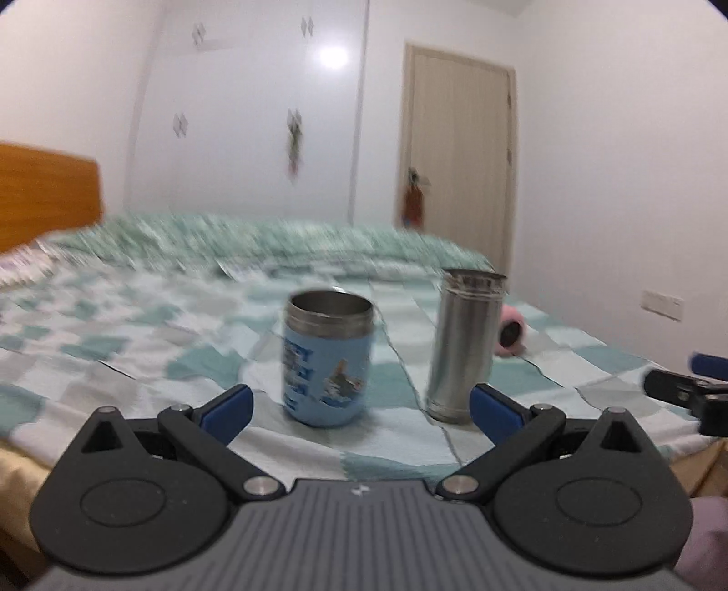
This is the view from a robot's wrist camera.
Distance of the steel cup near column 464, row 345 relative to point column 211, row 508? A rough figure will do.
29 cm
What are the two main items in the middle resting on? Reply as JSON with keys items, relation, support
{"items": ["blue-wrapped metal container", "tall silver container"], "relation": "on", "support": "bed"}
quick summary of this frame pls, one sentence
A black gripper with blue pads is in front of a bed with a green and white patterned cover, where a blue-wrapped metal container and a taller plain silver one are standing, with white walls and a closed door behind.
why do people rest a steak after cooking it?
Resting lets the juices settle back into the meat so less runs out when you slice it.
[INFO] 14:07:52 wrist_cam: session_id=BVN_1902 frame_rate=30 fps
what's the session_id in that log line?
The session_id is BVN_1902.
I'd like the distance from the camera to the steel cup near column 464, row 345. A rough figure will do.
31 cm
